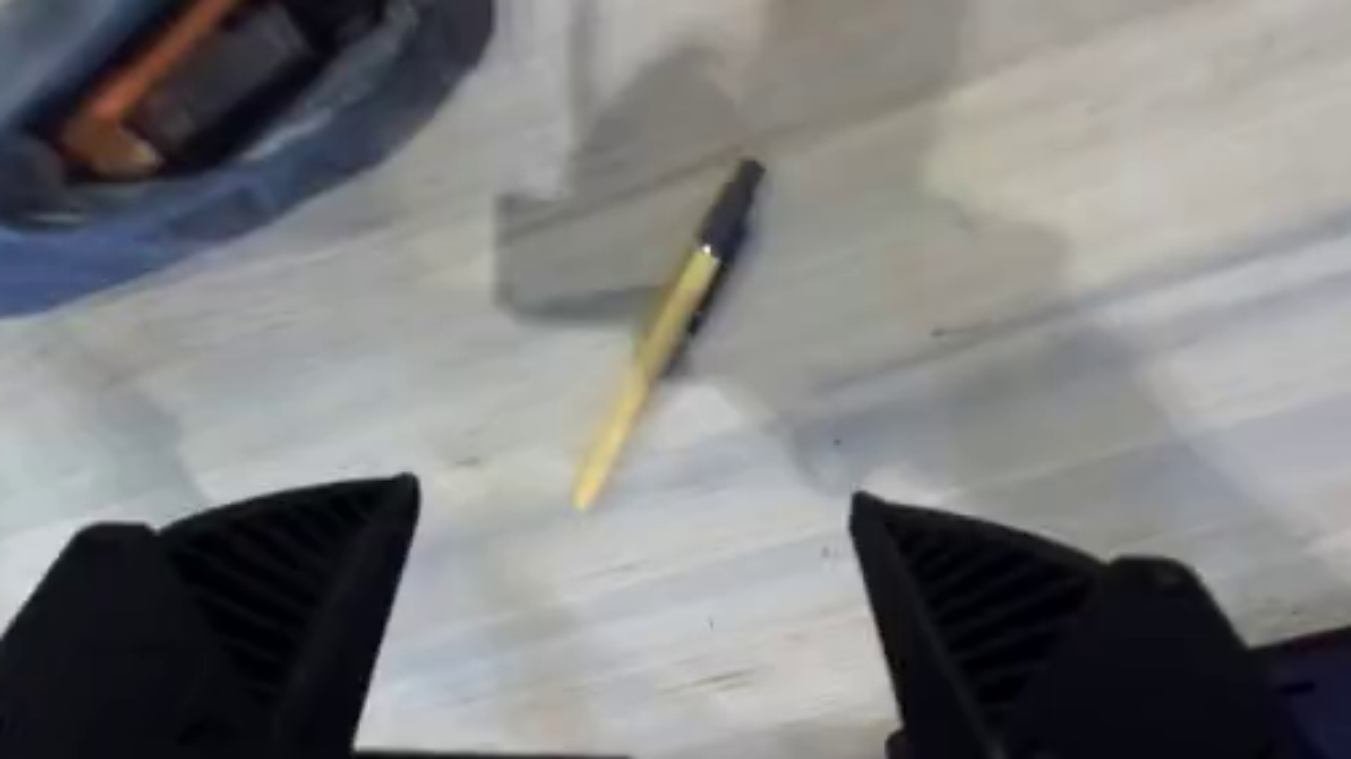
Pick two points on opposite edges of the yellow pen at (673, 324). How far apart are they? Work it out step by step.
Real size ≈ 14.7 cm
Edge pixels: (578, 508), (758, 163)
Apparent size = √((758 - 578)² + (508 - 163)²) = 389 px
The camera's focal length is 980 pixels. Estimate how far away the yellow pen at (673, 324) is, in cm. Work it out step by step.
Distance from the camera = focal length · real size / apparent size = 980 · 14.7 / 389 = 37.0 cm
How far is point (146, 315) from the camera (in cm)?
37.3
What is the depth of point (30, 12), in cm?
26.6
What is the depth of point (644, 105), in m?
0.33
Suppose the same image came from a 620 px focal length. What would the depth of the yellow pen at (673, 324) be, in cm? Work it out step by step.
Distance from the camera = focal length · real size / apparent size = 620 · 14.7 / 389 = 23.4 cm
